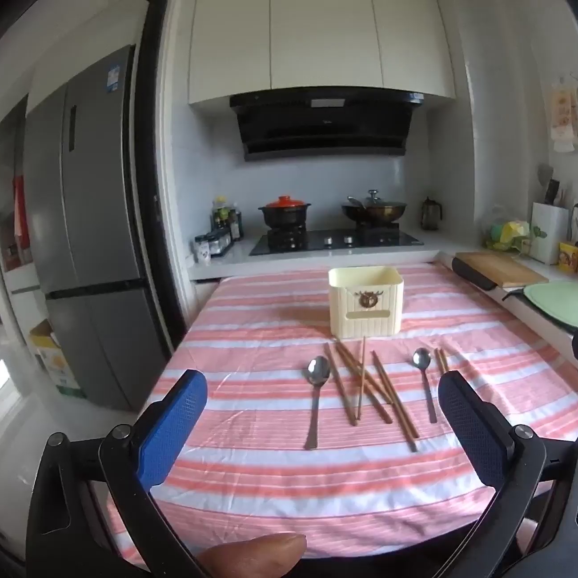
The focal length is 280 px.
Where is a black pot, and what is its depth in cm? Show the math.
Location: (278, 217)
Endpoints: (264, 218), (306, 215)
Size in pixels = √((306 - 264)² + (218 - 215)²) = 42 px
Real size ≈ 19.2 cm
Distance = focal length × real size / size in pixels = 280 × 19.2 / 42 = 128.0 cm
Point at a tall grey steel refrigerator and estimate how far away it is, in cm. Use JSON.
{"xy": [88, 254], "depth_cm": 85.6}
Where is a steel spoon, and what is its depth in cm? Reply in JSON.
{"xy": [318, 370], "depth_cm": 48.0}
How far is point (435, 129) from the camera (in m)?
1.247
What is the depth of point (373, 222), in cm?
118.7
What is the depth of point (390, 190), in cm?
147.4
